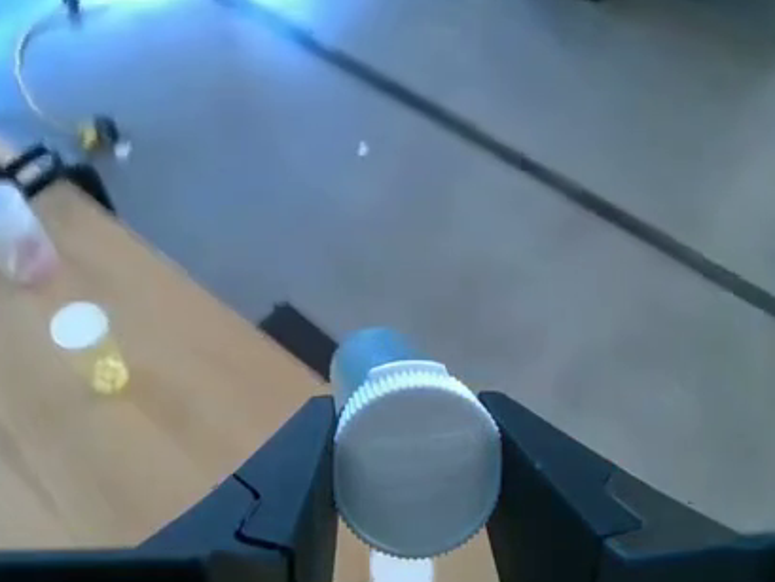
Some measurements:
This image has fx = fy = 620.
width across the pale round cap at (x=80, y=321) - 2.7 cm
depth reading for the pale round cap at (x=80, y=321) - 30.0 cm
